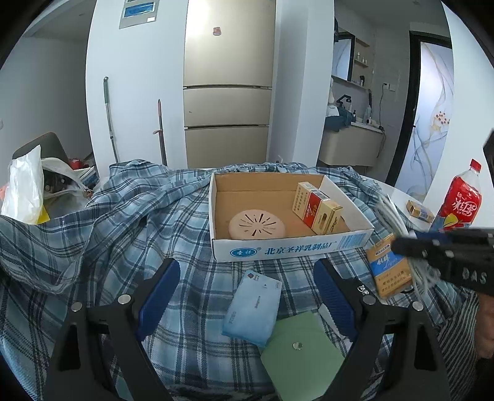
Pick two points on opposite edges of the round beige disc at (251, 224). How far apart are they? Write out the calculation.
True size: about 7.9 cm
Opposite edges: (228, 225), (283, 223)
Size in the image = sqrt((283 - 228)^2 + (225 - 223)^2) = 55 px
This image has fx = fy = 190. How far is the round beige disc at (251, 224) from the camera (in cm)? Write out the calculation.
Distance = focal length * true size / size in the image = 190 * 7.9 / 55 = 27.3 cm
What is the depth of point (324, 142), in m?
1.44
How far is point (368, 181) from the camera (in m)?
0.39
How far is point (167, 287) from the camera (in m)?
0.09
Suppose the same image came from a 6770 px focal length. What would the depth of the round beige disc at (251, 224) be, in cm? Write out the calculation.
Distance = focal length * true size / size in the image = 6770 * 7.9 / 55 = 972.4 cm
